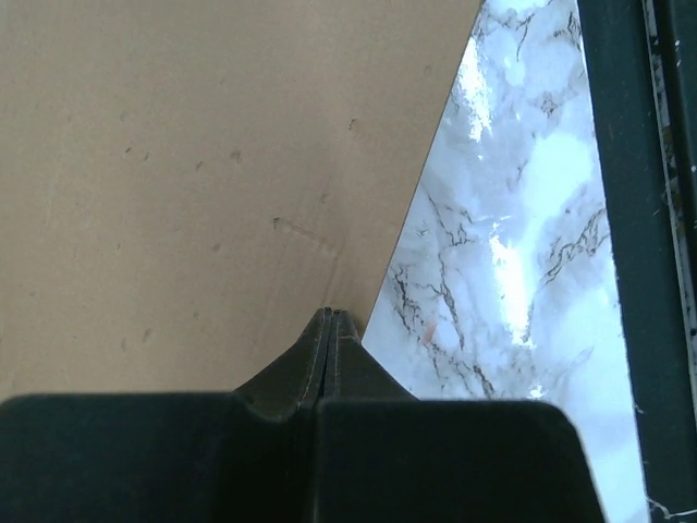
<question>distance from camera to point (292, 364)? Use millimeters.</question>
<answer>Roughly 95 millimeters.</answer>
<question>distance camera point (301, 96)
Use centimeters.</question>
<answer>Roughly 14.3 centimeters.</answer>
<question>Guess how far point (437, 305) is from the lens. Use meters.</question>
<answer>Roughly 0.208 meters.</answer>
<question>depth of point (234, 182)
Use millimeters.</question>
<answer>Roughly 143 millimeters.</answer>
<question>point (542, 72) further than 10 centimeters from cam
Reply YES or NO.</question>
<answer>YES.</answer>
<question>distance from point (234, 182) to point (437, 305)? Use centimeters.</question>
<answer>Roughly 11.4 centimeters.</answer>
